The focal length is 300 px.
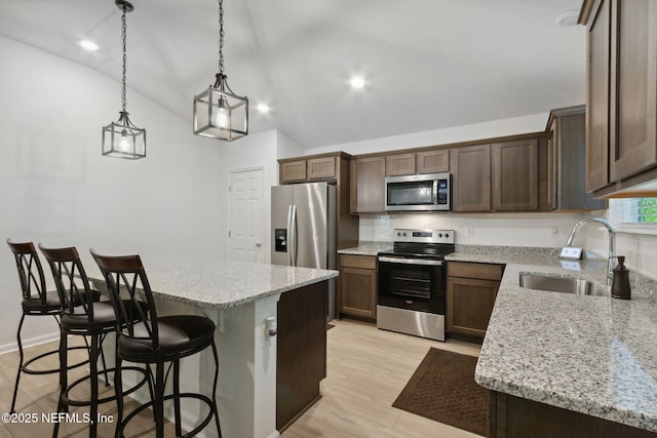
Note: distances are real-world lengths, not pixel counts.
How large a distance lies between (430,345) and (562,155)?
213 centimetres

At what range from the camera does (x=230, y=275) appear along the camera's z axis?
1.97m

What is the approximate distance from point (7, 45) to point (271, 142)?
2894mm

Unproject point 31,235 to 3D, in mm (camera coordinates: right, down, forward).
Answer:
(-3122, 173, 3166)

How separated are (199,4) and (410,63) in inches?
76.2

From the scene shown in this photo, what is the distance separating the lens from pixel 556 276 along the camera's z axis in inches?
82.3

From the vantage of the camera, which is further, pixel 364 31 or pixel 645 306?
pixel 364 31

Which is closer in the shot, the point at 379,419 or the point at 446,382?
the point at 379,419

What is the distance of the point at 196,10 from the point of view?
268cm

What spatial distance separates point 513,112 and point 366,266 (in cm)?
239

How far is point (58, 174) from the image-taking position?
3.36 metres

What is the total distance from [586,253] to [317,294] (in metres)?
2.78

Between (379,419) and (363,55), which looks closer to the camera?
(379,419)

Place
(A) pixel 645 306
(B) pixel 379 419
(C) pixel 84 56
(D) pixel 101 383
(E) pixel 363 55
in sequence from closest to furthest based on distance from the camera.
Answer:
(A) pixel 645 306 < (B) pixel 379 419 < (D) pixel 101 383 < (E) pixel 363 55 < (C) pixel 84 56

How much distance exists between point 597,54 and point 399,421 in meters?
2.18

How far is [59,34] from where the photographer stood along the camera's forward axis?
3041 millimetres

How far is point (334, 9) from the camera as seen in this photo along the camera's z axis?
2408mm

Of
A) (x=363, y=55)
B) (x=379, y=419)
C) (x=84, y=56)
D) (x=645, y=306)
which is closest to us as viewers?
(x=645, y=306)

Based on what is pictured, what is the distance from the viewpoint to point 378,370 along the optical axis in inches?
103

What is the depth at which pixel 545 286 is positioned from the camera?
86.7 inches

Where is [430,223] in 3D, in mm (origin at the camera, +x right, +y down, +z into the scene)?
(1322, 53, 3900)

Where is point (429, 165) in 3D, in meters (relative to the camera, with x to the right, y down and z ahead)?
(1.22, -0.64, 3.63)

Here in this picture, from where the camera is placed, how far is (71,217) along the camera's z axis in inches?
135
